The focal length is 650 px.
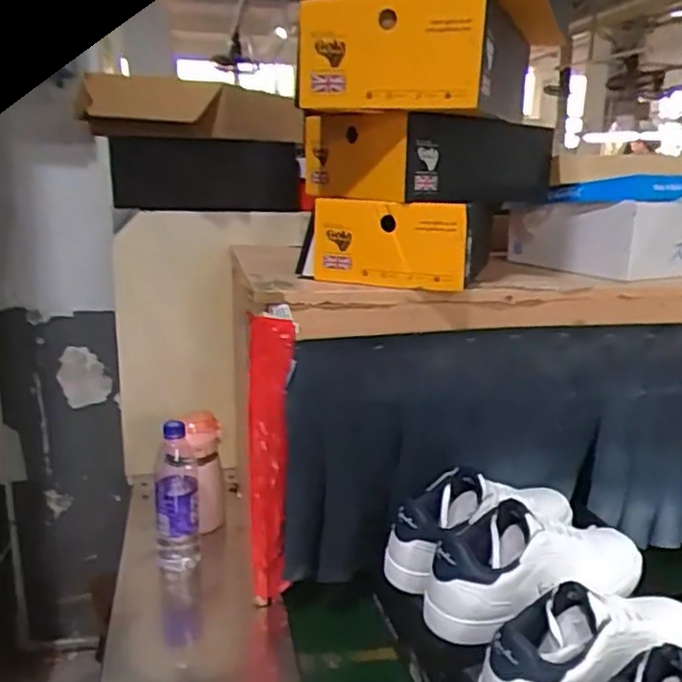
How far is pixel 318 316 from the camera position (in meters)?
0.781

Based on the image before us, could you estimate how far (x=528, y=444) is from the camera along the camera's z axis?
0.902 m

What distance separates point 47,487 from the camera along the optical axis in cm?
161.2

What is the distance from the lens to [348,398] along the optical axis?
82.8cm

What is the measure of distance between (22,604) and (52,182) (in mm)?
1102

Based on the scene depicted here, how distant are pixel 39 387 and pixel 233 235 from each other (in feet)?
2.373

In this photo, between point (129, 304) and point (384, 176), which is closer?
point (384, 176)

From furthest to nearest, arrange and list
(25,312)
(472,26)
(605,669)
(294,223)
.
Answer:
(25,312)
(294,223)
(472,26)
(605,669)

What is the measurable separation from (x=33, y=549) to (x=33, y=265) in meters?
0.753

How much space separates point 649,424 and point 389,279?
0.454 m

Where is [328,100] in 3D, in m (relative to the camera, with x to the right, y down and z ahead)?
(-0.015, -0.280, 0.752)

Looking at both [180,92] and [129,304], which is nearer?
[180,92]

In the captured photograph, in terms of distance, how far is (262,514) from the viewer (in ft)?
2.812

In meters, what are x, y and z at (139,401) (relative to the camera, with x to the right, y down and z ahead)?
(-0.408, 0.123, 1.310)

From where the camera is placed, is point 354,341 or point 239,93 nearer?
point 354,341

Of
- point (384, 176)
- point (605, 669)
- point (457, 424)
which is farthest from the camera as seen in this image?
point (457, 424)

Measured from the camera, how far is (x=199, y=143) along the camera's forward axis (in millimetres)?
981

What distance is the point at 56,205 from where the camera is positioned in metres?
1.354

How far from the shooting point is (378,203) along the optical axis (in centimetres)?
78.4

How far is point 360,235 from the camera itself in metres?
0.805

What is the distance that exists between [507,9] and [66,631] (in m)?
1.743

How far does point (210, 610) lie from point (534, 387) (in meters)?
0.633

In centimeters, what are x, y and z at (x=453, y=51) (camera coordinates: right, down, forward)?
(11.9, -30.6, 68.3)
